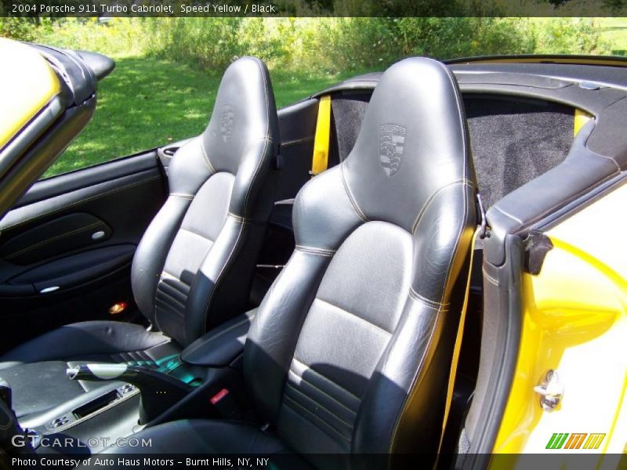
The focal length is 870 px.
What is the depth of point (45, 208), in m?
2.473
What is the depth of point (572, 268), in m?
1.368
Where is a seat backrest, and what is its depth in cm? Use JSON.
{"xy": [372, 280], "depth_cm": 176.1}
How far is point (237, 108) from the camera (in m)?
2.237
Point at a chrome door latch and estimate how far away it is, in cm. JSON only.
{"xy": [549, 391], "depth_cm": 141.5}
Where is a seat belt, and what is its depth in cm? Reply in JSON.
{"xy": [461, 319], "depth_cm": 159.6}
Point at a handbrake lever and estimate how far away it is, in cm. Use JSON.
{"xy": [141, 378], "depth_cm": 181.5}
